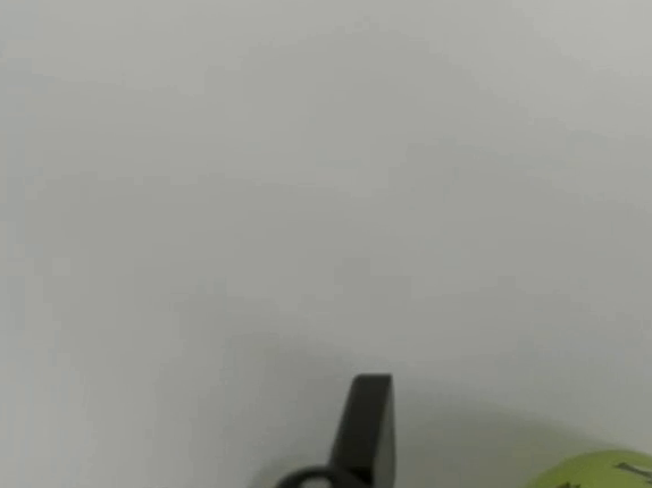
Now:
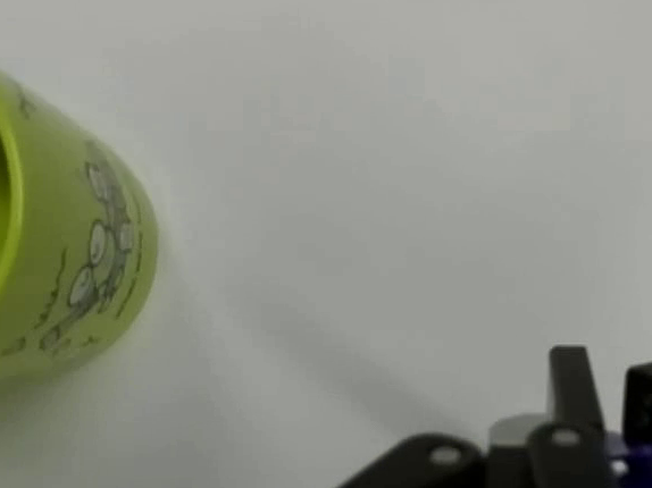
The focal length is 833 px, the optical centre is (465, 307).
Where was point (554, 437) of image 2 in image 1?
on the gripper
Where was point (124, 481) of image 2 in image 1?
out of view
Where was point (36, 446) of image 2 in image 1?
out of view
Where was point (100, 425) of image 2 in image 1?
out of view
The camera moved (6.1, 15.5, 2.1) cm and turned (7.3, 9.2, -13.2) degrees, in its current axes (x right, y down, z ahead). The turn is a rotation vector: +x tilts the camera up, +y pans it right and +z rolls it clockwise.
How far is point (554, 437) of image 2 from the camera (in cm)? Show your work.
Match in image 1: it moves with the camera, so can't triangulate
Depth ≈ 12.7 cm
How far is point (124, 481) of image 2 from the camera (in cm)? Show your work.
Match in image 1: out of view, so can't triangulate
Depth ≈ 26.2 cm
